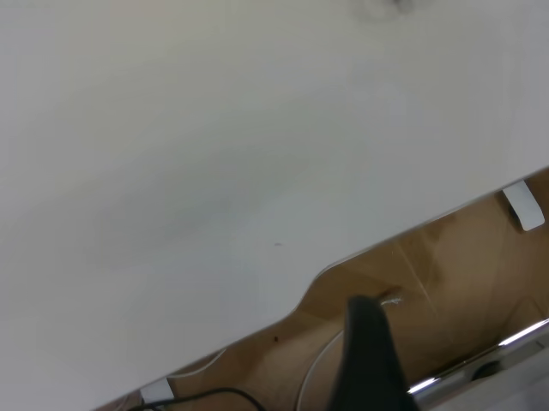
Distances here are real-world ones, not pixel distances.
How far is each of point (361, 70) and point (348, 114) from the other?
0.049 metres

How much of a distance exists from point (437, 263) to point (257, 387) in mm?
534

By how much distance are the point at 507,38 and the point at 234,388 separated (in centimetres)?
97.0

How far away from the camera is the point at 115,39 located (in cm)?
51.7

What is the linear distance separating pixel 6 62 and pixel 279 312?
35.3 cm

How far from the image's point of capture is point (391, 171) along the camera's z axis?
1.594ft

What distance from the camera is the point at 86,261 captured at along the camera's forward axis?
0.457m

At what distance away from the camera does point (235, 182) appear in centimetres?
48.0

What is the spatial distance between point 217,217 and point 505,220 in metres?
1.083

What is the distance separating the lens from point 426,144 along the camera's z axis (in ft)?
1.621

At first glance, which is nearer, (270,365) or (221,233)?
(221,233)

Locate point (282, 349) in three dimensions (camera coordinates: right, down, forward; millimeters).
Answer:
(5, 329, 1251)

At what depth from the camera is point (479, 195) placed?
48.2cm

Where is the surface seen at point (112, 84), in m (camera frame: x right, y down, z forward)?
(-0.159, -0.122, 0.504)

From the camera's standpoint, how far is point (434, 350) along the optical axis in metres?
1.264

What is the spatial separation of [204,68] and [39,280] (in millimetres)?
246

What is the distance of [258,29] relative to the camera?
20.62 inches

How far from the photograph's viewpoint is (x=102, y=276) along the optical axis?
454mm

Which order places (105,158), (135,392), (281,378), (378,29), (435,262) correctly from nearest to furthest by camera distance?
(135,392) < (105,158) < (378,29) < (281,378) < (435,262)

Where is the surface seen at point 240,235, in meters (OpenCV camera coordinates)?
(-0.035, 0.022, 0.466)

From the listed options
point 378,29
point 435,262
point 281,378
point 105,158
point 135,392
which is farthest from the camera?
point 435,262

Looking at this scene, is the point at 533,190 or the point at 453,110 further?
the point at 533,190

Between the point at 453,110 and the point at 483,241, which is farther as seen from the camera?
the point at 483,241
